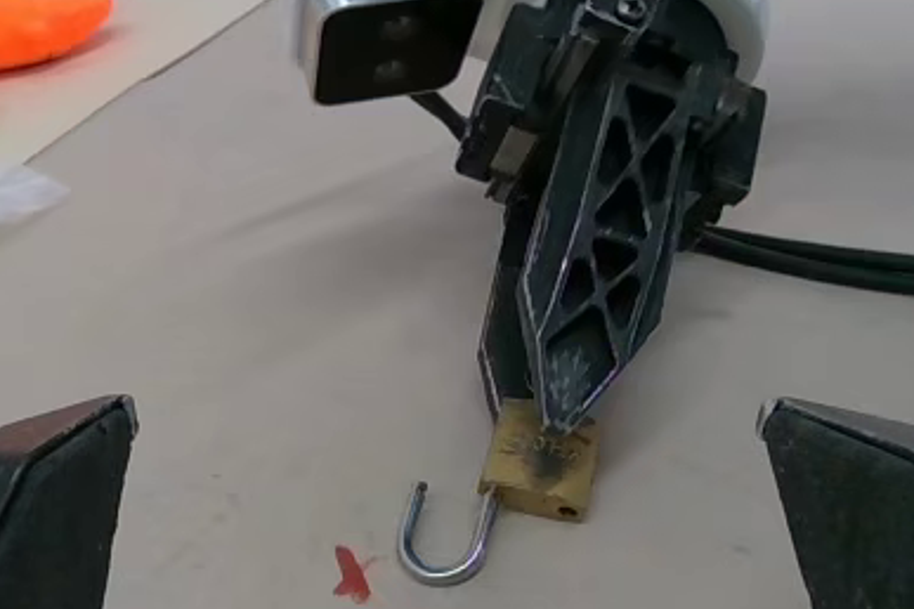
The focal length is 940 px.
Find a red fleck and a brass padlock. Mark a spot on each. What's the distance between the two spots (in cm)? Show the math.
Red fleck: at (355, 574), depth ≈ 19.1 cm
Brass padlock: at (539, 473), depth ≈ 19.8 cm
Gap in the image plane ≈ 4.4 cm
Depth gap = 19.8 − 19.1 = 0.7 cm
Distance = √(gap in the image plane² + depth gap²) = √(4.4² + 0.7²) = 4.5 cm
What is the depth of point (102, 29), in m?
0.496
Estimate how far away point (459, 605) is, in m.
0.182
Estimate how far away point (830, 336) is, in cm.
23.2
